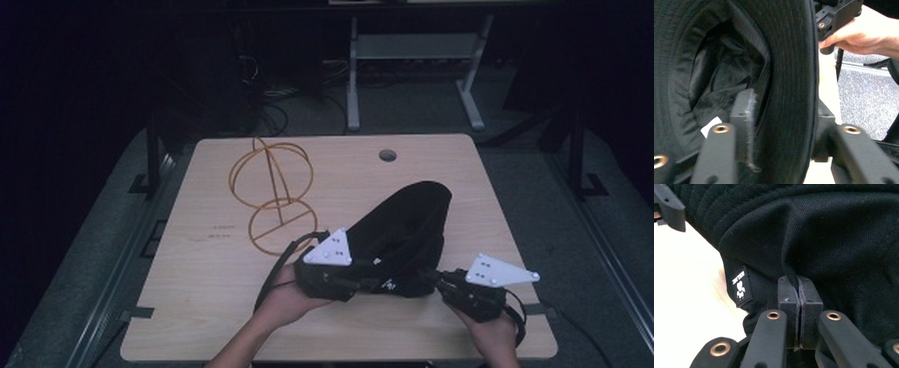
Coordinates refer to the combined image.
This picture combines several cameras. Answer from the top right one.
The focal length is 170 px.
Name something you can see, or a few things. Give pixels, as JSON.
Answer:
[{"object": "brim", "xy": [790, 76]}, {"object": "small white label", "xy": [705, 130]}]

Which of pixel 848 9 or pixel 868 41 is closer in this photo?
pixel 848 9

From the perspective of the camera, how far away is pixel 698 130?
8.45 inches

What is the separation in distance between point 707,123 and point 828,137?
7.39 inches

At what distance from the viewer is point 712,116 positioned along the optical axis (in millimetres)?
229

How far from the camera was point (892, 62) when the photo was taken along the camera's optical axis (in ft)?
1.19

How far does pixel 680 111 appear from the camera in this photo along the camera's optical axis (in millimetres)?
207

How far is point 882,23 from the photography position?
237mm

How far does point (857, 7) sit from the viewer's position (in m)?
0.21

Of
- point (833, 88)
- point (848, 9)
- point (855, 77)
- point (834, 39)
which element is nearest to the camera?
point (848, 9)

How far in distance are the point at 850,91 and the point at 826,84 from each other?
0.94 m

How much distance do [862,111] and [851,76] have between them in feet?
0.99

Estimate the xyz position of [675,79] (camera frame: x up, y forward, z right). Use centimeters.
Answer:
(1.7, 21.0, -13.4)

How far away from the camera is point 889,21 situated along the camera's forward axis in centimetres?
24.1

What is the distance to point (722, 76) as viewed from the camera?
237 millimetres

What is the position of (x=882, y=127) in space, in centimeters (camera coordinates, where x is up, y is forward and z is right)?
(-20.2, 101.8, 61.2)

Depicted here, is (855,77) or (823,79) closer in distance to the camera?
(823,79)

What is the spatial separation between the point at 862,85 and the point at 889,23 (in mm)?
1067
